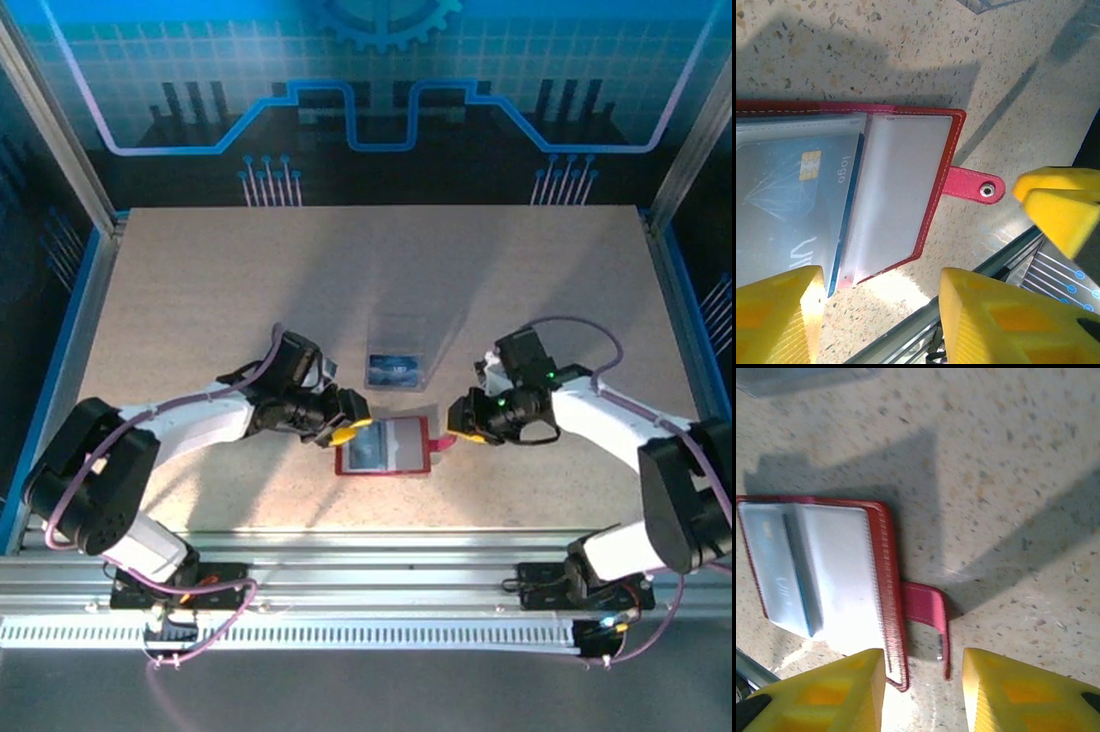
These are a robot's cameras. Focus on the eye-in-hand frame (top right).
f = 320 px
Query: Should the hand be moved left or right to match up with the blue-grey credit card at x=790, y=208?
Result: Left.
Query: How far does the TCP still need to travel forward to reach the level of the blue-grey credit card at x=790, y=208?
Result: 2.9 cm.
